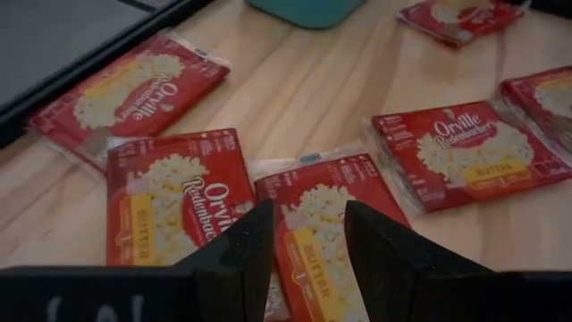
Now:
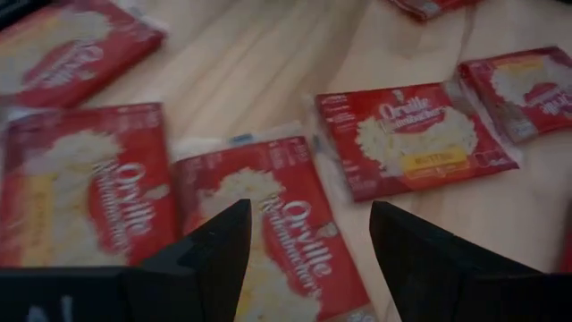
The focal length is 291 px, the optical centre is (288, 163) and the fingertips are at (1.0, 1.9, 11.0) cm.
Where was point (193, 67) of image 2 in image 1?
[256, 97]
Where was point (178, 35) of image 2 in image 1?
[240, 70]
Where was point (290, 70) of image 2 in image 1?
[343, 96]
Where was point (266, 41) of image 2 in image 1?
[318, 73]
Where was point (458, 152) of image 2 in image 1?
[517, 163]
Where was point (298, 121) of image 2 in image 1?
[359, 140]
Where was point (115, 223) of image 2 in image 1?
[211, 236]
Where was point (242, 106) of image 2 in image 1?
[306, 130]
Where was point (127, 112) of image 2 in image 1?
[207, 137]
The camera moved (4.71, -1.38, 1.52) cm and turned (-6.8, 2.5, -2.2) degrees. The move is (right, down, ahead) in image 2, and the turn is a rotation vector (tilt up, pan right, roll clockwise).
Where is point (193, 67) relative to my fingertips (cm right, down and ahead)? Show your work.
Match in image 1: (256, 97)
Lens distortion: small
With the camera's turn undone = (256, 97) rotated by (6.8, -2.5, 2.2) degrees = (245, 58)
Parallax in x = 245 − 193 = 52 px
Pixels from centre = 245 − 288 = -43 px
Depth = (focal length × move right − pixels from centre × move ahead) / parallax = (291 × 4.71 − (-43) × 1.52) / 52 = (1370.61 − (-65.36)) / 52 = 1435.97 / 52 = 27.6 cm
Right of the camera = (x − centre x) × depth / focal length = (193 − 288) × 27.6 / 291 = -9.0 cm
Down from the camera = (y − centre y) × depth / focal length = (67 − 163) × 27.6 / 291 = -9.1 cm
From the fingertips = (right, down, depth) − fingertips = (-9.0, -9.1, 27.6) − (1.0, 1.9, 11.0) = (-10.0, -11.0, 16.6) cm
Would closing now pinch that exact spot? no
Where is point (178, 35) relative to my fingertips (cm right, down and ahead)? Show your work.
Match in image 1: (240, 70)
Lens distortion: small
With the camera's turn undone = (240, 70) rotated by (6.8, -2.5, 2.2) degrees = (229, 27)
Parallax in x = 229 − 178 = 51 px
Pixels from centre = 229 − 288 = -59 px
Depth = (focal length × move right − pixels from centre × move ahead) / parallax = (291 × 4.71 − (-59) × 1.52) / 51 = (1370.61 − (-89.68)) / 51 = 1460.29 / 51 = 28.6 cm
Right of the camera ≈ -10.9 cm
Down from the camera ≈ -12.8 cm
From the fingertips = (right, down, depth) − fingertips = (-10.9, -12.8, 28.6) − (1.0, 1.9, 11.0) = (-11.9, -14.7, 17.6) cm
Would closing now pinch that exact spot? no
